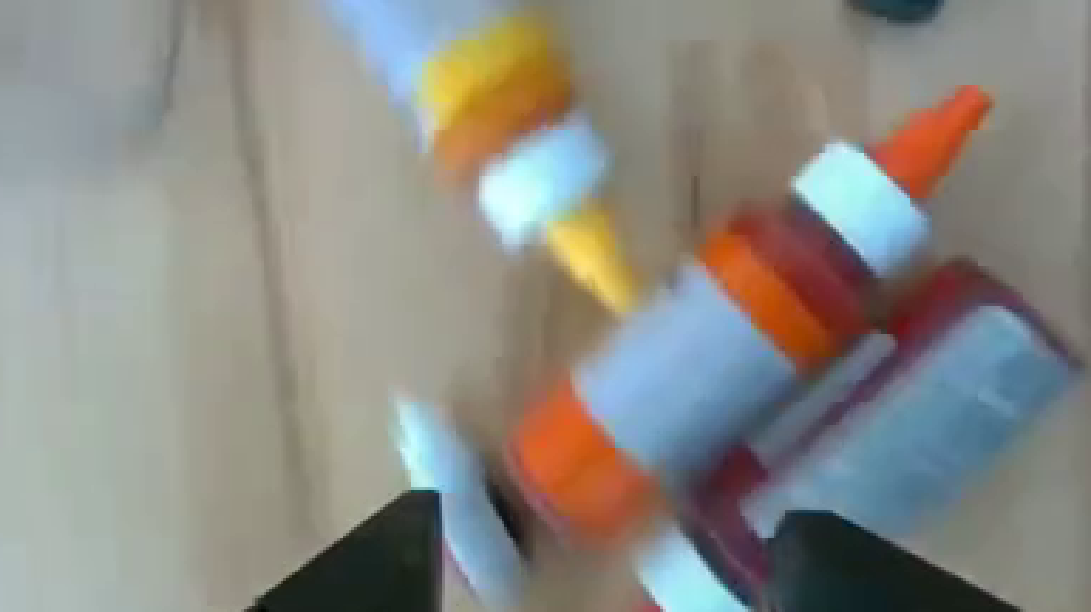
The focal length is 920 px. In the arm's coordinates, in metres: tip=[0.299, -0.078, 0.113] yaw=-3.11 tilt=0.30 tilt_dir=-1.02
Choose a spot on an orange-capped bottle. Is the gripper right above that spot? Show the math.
Orange-capped bottle: at (709, 369)
Going straight down, the gripper lands at: (641, 437)
Offset right in the image ≈ 0.013 m
Offset up in the image ≈ 0.015 m
Image right, in the arm's axes = (cos(yaw), sin(yaw)) = (cos(-3.11), sin(-3.11)) = (-1.000, -0.032)
Image up, in the arm's axes = (-sin(yaw), cos(yaw)) = (0.032, -1.000)
Move = offset right * image right + offset up * image up = 0.013 * (-1.000, -0.032) + 0.015 * (0.032, -1.000) = (-0.013, -0.015) m
Target = tip + move = (0.299, -0.078) + (-0.013, -0.015) = (0.286, -0.093) m
Length of the move = sqrt((-0.013)^2 + (-0.015)^2) = 0.01985 m
Lined up (within 0.02 m)? 0.01985 < 0.02, so yes
